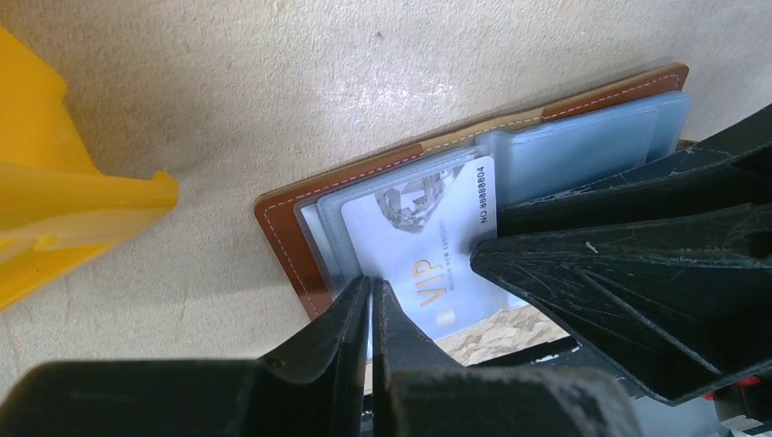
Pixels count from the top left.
> quick one: does the white VIP card at x=419, y=223 move right or left to get to the orange plastic compartment tray at x=73, y=209?
left
> Is the white VIP card at x=419, y=223 a place that the orange plastic compartment tray at x=73, y=209 reaches by moving closer to the camera or farther from the camera?
farther
